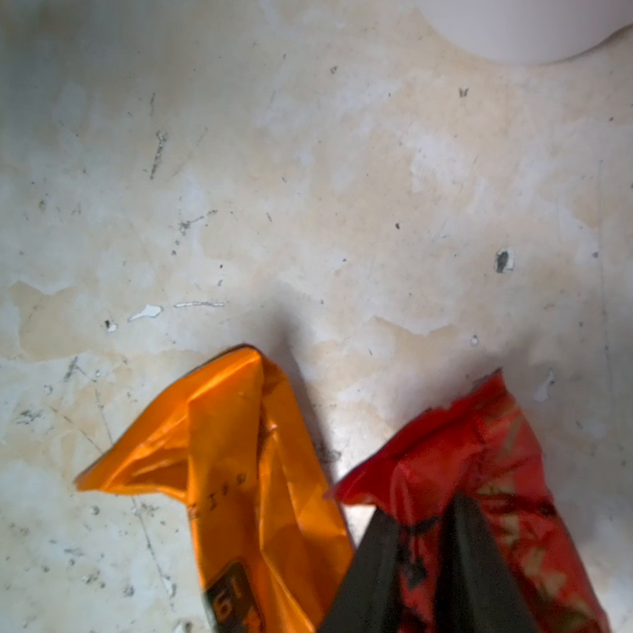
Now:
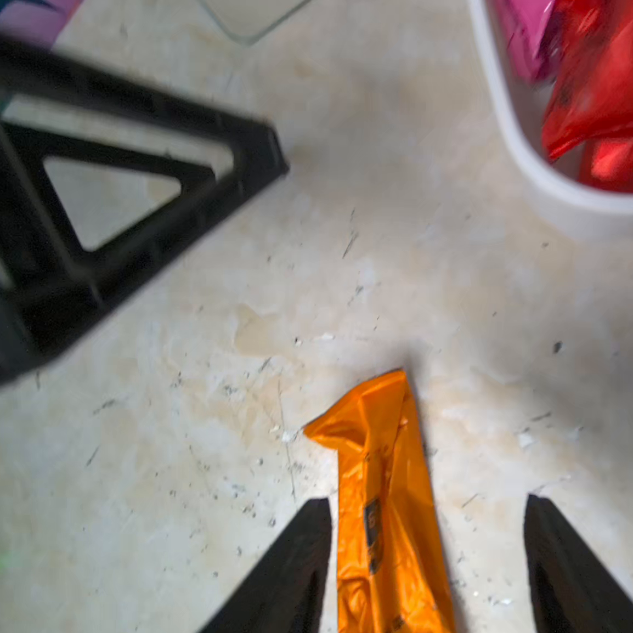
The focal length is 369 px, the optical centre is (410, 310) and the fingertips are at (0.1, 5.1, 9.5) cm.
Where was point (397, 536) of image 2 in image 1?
[285, 605]
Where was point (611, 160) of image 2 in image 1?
out of view
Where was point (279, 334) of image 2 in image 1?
[82, 320]
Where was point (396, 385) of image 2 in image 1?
[246, 373]
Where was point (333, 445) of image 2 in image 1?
[148, 492]
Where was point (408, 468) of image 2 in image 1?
[292, 494]
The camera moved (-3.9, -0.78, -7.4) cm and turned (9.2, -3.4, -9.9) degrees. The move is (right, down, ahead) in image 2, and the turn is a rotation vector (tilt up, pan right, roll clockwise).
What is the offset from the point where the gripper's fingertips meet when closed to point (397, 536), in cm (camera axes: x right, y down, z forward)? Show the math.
Same point in image 1: (285, 605)
Lens distortion: small
Without the rotation = (285, 605) rotated by (-9.2, 3.4, 9.9) degrees = (232, 678)
Parallax in x = 232 - 397 = -165 px
Pixels from centre = 232 - 410 = -178 px
Depth = (focal length × move right - pixels from centre × move ahead) / parallax = (369 × (-3.9) - (-178) × (-7.4)) / (-165) = (-1439.1 - 1317.2) / (-165) = -2756.3 / (-165) = 16.7 cm
Right of the camera ≈ -0.6 cm
Down from the camera ≈ 9.5 cm
Offset = (right, down, depth) - fingertips = (-0.6, 9.5, 16.7) - (0.1, 5.1, 9.5) = (-0.7, 4.4, 7.2) cm
Between the fingers? no
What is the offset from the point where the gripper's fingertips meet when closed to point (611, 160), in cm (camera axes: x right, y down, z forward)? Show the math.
Same point in image 1: out of view, so can't triangulate
Depth ≈ 15.4 cm
Right of the camera ≈ 8.3 cm
Down from the camera ≈ -5.8 cm
Offset = (right, down, depth) - fingertips = (8.3, -5.8, 15.4) - (0.1, 5.1, 9.5) = (8.2, -10.9, 5.9) cm
Between the fingers? no
